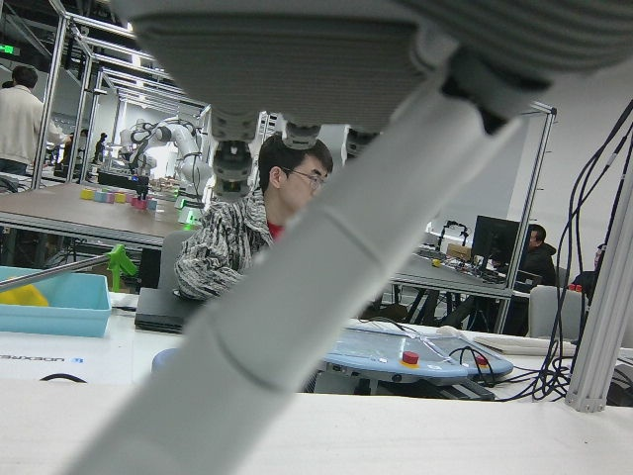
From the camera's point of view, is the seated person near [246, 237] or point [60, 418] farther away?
the seated person near [246, 237]
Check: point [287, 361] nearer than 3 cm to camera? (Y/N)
N
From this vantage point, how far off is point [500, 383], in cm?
110.0 cm
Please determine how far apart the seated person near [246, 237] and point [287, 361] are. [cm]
128.7 cm
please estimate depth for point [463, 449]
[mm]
583 mm
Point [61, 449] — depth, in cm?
41.5 cm
